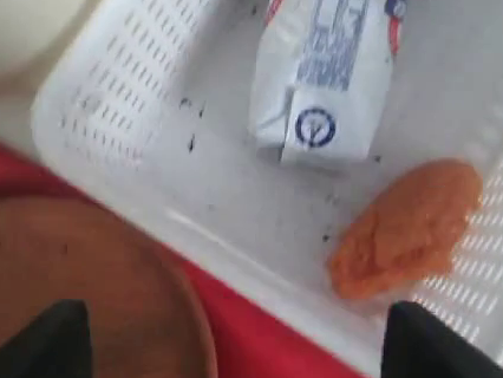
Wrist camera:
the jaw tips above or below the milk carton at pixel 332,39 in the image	below
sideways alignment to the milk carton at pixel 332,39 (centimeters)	3 to the right
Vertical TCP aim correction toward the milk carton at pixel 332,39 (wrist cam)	up
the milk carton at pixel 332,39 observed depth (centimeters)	20
